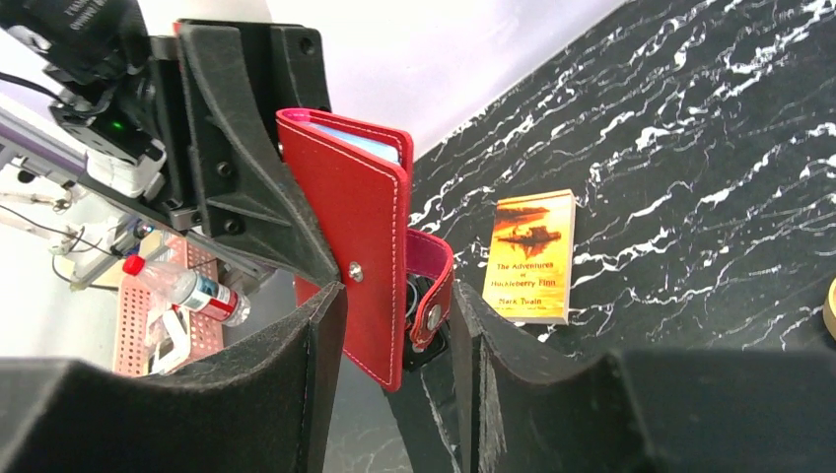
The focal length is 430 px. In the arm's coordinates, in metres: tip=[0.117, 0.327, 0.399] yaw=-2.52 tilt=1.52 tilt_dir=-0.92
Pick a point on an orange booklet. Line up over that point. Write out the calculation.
Orange booklet: pixel (529, 260)
Spot straight below the gripper: (426, 314)
Gap right in the picture ~ -0.033 m (measured parallel to the ground, though from here the point appears right of the landing spot)
Gap up in the picture ~ 0.227 m
Picture right, in the arm's axes = (cos(yaw), sin(yaw)) = (cos(-2.52), sin(-2.52)) = (-0.813, -0.582)
Picture up, in the arm's axes = (-sin(yaw), cos(yaw)) = (0.582, -0.813)
Move = gap right * picture right + gap up * picture up = -0.033 * (-0.813, -0.582) + 0.227 * (0.582, -0.813) = (0.159, -0.165) m
Target = tip + move = (0.117, 0.327) + (0.159, -0.165) = (0.276, 0.162) m
Length of the move = sqrt(0.159**2 + (-0.165)**2) = 0.229 m
Already lined up (within 0.02 m)? 0.229 >= 0.02, so no
